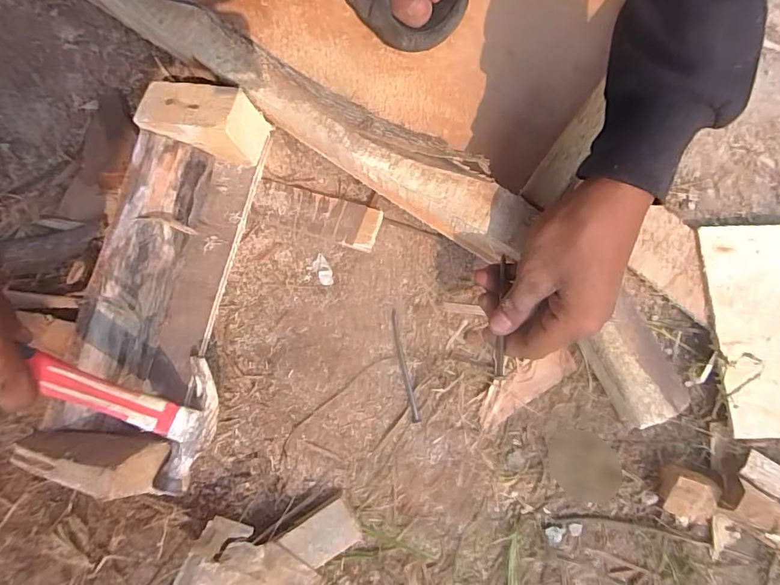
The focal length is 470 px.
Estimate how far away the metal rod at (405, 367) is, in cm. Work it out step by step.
Endpoints: (391, 311), (417, 423)
Physical span ≈ 10.1 cm
Apparent span = √((417 − 391)² + (423 − 311)²) = 115 px
Depth = focal length × physical span / apparent span = 470 × 10.1 / 115 = 41.3 cm
